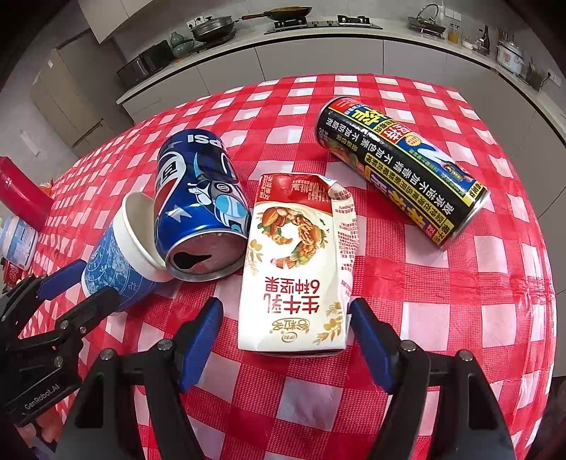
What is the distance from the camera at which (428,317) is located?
105 millimetres

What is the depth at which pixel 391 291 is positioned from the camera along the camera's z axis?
0.389 ft

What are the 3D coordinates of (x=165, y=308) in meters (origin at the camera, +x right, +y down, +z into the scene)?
(-0.090, 0.049, 0.143)

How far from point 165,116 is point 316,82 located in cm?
27.9

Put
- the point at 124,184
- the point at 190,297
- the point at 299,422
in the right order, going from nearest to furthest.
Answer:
the point at 299,422 < the point at 190,297 < the point at 124,184

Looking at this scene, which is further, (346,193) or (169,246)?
(346,193)

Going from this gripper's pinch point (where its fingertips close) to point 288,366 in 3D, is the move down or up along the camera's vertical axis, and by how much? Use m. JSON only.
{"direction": "down", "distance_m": 0.034}

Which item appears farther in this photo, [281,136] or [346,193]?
[281,136]

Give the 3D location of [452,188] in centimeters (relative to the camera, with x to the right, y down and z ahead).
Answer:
(9.0, -2.9, 8.9)

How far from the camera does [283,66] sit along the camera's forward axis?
101.1 cm

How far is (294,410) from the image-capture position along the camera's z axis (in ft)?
0.32

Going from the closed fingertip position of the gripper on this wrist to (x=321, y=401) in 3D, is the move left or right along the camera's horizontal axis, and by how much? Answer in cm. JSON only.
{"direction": "right", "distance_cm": 2.0}

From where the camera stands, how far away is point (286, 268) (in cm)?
10.7

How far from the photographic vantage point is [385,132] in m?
0.11

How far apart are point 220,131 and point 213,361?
243 mm

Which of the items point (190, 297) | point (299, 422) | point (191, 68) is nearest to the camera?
point (299, 422)

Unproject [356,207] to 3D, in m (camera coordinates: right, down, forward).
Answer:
(0.051, -0.026, 0.148)

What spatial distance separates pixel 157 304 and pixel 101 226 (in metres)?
0.17

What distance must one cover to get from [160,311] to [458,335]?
0.21m

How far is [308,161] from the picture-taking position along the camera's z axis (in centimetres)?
17.7

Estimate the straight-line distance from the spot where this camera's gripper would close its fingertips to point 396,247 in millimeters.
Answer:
79

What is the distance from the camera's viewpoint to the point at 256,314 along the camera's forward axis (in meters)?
0.10

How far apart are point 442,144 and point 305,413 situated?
0.831ft

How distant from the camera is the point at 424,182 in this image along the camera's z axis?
0.10m

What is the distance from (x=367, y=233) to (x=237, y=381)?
0.13 m

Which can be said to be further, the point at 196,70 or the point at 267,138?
the point at 196,70

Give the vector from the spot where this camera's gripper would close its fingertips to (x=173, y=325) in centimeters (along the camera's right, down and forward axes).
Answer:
(-8.2, 2.3, 0.6)
